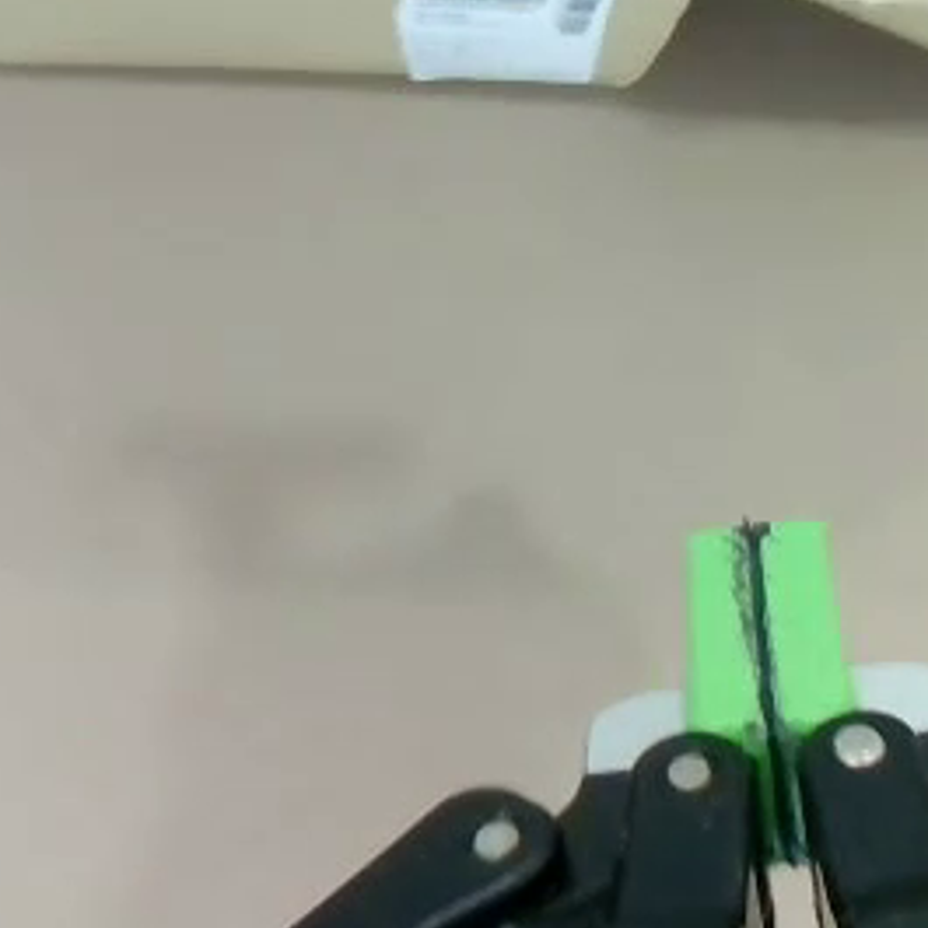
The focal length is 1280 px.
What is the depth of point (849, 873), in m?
0.090
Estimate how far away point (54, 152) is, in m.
0.358
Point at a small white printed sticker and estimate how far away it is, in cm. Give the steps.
Location: (495, 26)
Edges: (397, 26), (607, 26)
Size in the image = 607 − 397 = 210 px
Physical size ≈ 5.2 cm
Depth = focal length × physical size ÷ size in the image = 1280 × 5.2 ÷ 210 = 31.7 cm
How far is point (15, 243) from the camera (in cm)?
35.4
